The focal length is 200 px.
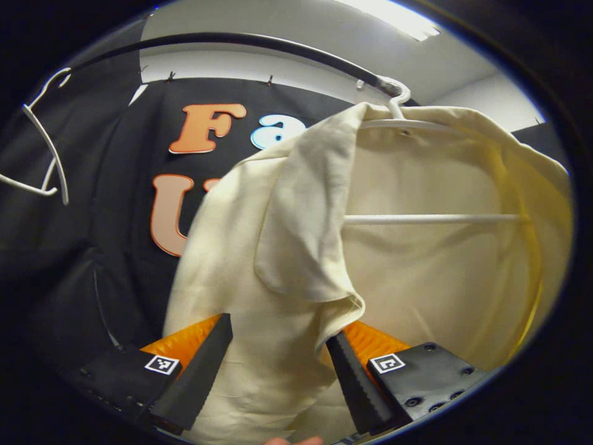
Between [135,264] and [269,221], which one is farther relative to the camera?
[135,264]

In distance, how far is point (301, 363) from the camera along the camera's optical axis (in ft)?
0.38

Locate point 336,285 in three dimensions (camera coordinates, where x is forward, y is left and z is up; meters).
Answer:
(0.110, -0.024, -0.042)

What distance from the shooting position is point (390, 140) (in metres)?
0.16

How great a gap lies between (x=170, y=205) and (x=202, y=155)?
24.5cm

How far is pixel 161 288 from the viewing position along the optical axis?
0.54 meters

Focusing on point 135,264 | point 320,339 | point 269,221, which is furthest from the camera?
point 135,264

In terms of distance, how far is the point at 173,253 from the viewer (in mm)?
567

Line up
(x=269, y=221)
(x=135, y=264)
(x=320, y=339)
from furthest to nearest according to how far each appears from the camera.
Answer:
(x=135, y=264) → (x=269, y=221) → (x=320, y=339)

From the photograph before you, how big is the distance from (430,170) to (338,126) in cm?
9.9

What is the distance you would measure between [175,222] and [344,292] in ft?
2.13

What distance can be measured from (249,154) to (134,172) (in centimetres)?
48.9

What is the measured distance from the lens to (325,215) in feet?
0.41

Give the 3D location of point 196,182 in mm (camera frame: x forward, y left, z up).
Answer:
(623, 350, 163)

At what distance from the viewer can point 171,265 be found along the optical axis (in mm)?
561

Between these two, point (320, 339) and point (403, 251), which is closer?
point (320, 339)

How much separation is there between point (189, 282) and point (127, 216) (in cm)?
71.8

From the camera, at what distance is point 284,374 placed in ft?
0.38

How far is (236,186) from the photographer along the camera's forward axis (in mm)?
160

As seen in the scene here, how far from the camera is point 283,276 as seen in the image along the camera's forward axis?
0.13 m

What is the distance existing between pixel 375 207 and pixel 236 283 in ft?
0.42

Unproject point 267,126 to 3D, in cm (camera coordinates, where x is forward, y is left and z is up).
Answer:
(74.2, 11.5, 46.4)

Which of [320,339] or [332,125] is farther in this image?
[332,125]
